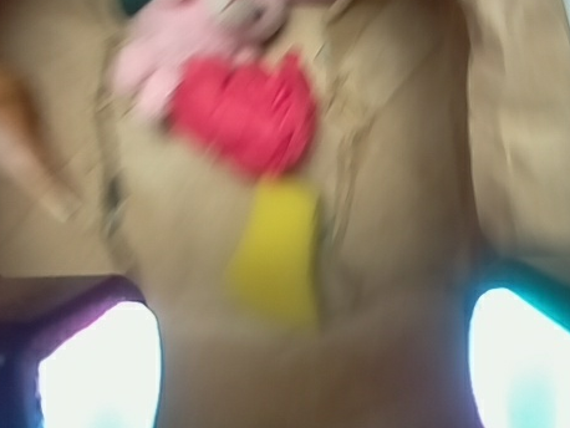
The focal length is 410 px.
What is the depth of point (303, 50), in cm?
18.8
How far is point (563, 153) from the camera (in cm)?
8.5
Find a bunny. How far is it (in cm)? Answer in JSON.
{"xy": [227, 3], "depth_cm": 15.8}
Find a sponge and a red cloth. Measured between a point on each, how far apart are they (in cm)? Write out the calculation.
Sponge: at (278, 248), depth ~ 16.4 cm
Red cloth: at (248, 113), depth ~ 14.6 cm
Offset in the image plane ~ 5.3 cm
Depth offset = 16.4 - 14.6 = 1.8 cm
Total distance = sqrt(offset in the image plane**2 + depth offset**2) = sqrt(5.3**2 + 1.8**2) = 5.6 cm
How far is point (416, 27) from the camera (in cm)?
18.8
